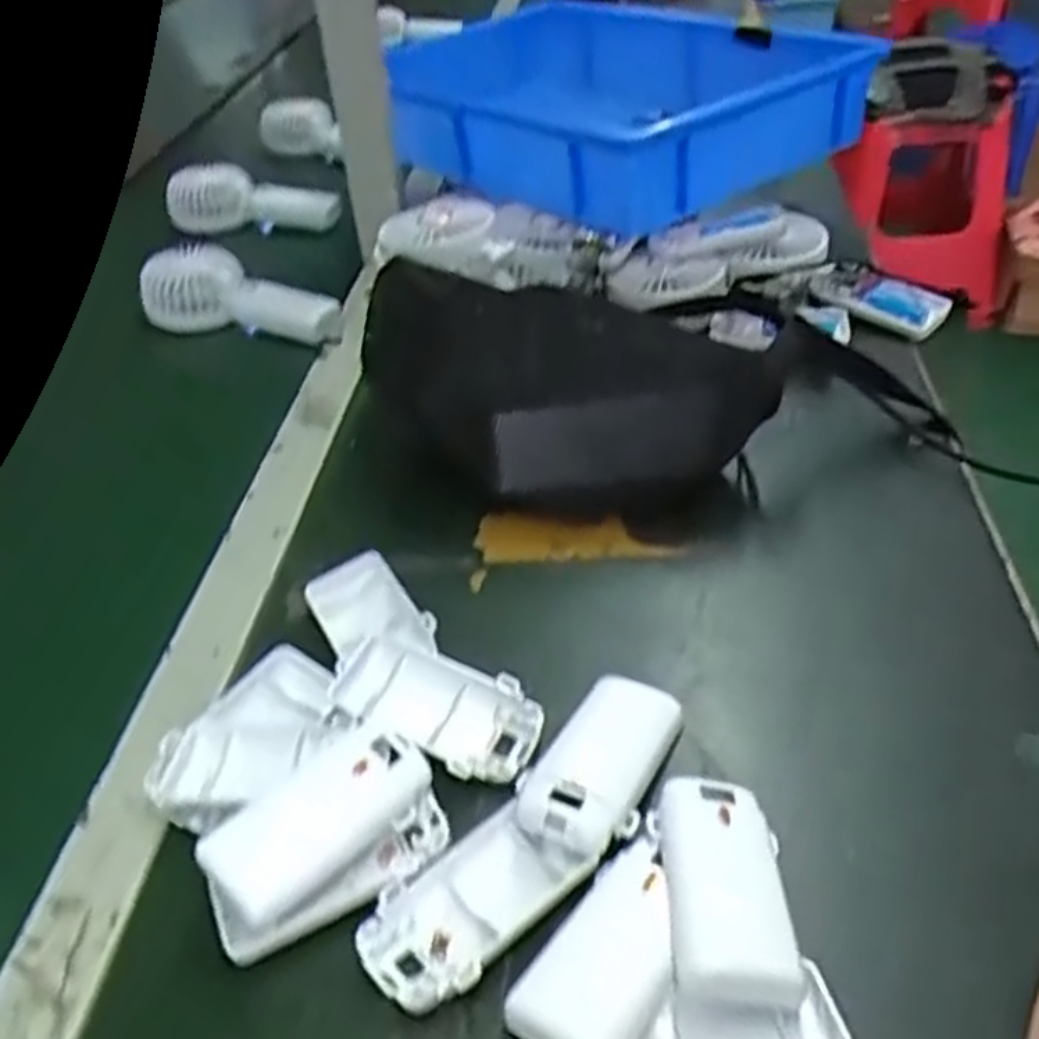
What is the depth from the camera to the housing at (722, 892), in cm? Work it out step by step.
Edges: (714, 780), (743, 1007)
Actual span parallel to the image plane ≈ 8.6 cm
Span in pixels = sqrt((743 - 714)^2 + (1007 - 780)^2) = 229 px
Focal length ≈ 970 px
Depth = focal length * actual span / span in pixels = 970 * 8.6 / 229 = 36.4 cm
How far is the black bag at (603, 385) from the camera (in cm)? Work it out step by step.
Edges: (365, 330), (779, 407)
Actual span parallel to the image plane ≈ 25.4 cm
Span in pixels = sqrt((779 - 365)^2 + (407 - 330)^2) = 421 px
Depth = focal length * actual span / span in pixels = 970 * 25.4 / 421 = 58.5 cm
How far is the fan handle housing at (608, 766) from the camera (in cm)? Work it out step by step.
Edges: (641, 682), (550, 844)
Actual span parallel to the image plane ≈ 7.9 cm
Span in pixels = sqrt((641 - 550)^2 + (844 - 682)^2) = 186 px
Depth = focal length * actual span / span in pixels = 970 * 7.9 / 186 = 41.2 cm
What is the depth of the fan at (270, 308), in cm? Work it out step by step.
Edges: (139, 285), (340, 304)
Actual span parallel to the image plane ≈ 17.3 cm
Span in pixels = sqrt((340 - 139)^2 + (304 - 285)^2) = 202 px
Depth = focal length * actual span / span in pixels = 970 * 17.3 / 202 = 83.1 cm
